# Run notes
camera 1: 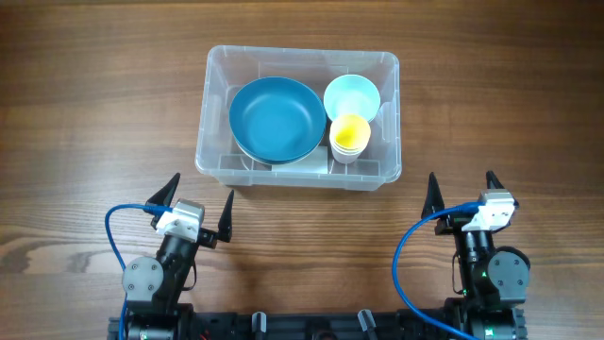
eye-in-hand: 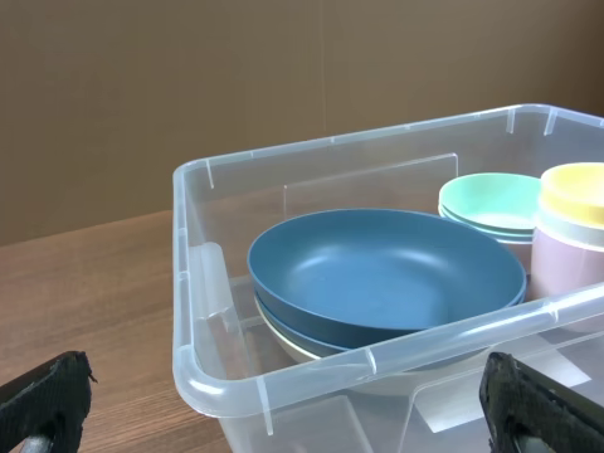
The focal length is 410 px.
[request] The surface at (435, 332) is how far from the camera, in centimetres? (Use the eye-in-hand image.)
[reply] Relative to the camera, the surface at (435, 332) sits at a depth of 16 cm.
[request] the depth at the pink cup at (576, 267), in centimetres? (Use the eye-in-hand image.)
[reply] From the look of it, the pink cup at (576, 267) is 28 cm from the camera.
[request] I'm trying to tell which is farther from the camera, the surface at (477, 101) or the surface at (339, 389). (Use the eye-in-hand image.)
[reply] For the surface at (477, 101) versus the surface at (339, 389), the deeper object is the surface at (477, 101).
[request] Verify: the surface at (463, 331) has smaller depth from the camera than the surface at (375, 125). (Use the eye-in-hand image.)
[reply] yep
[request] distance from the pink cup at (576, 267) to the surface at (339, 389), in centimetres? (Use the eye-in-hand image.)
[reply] The 3D distance between the pink cup at (576, 267) and the surface at (339, 389) comes to 22 cm.
